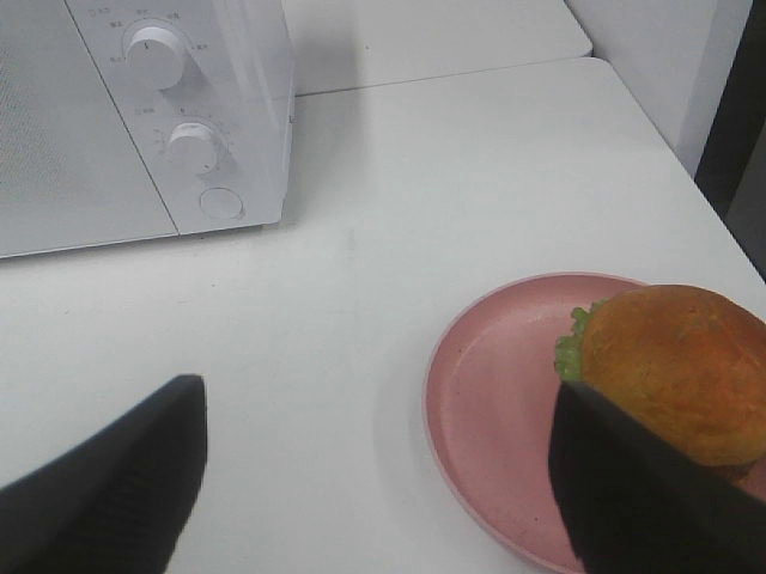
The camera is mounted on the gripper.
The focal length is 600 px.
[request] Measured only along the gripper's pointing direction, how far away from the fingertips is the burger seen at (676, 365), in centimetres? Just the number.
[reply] 13.5
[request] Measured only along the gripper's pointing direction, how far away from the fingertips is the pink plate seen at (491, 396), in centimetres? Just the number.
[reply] 23.0
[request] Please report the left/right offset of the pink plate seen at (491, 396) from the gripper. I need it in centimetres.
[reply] 7.4 to the right
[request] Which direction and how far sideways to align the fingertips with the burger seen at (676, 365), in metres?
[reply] 0.135 to the right
